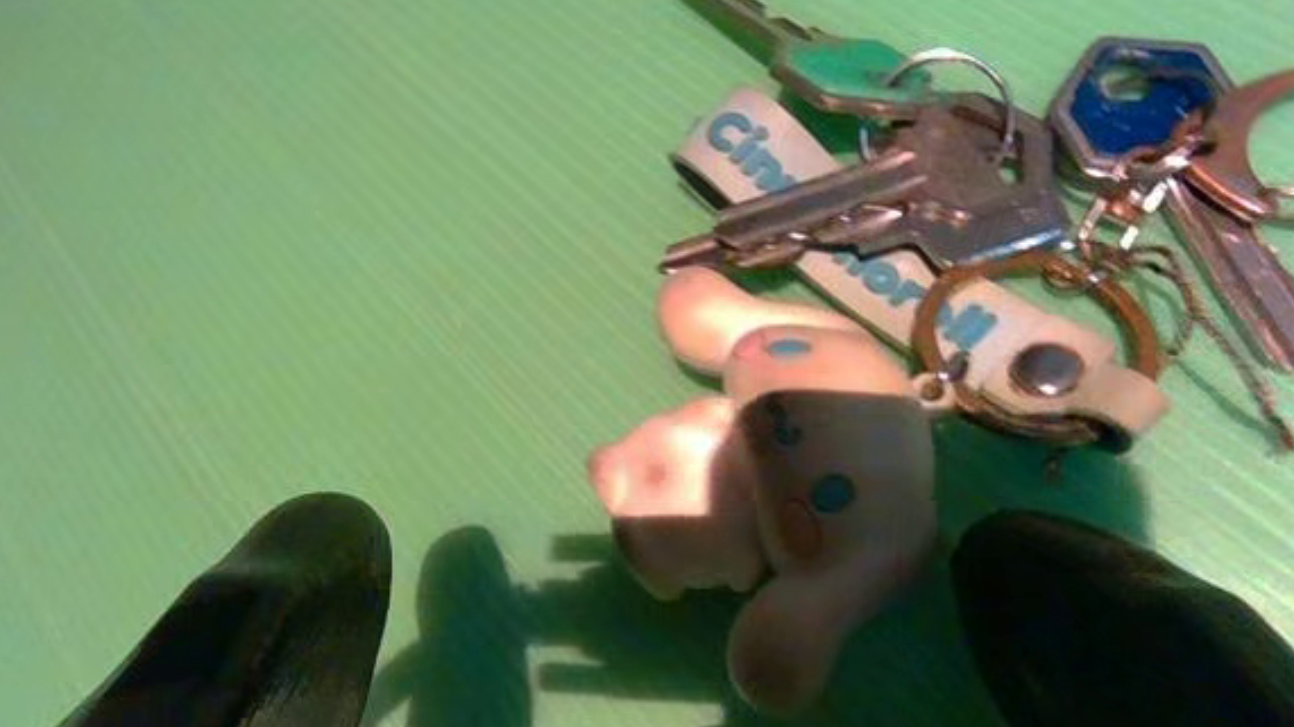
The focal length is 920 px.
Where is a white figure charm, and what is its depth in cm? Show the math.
Pixel: (796, 476)
Edges: (654, 595), (866, 335)
Size in the image = √((866 - 654)² + (595 - 335)²) = 335 px
True size ≈ 3.9 cm
Depth = focal length × true size / size in the image = 920 × 3.9 / 335 = 10.7 cm
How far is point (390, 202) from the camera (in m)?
0.157
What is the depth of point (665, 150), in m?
0.137
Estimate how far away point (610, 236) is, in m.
0.137
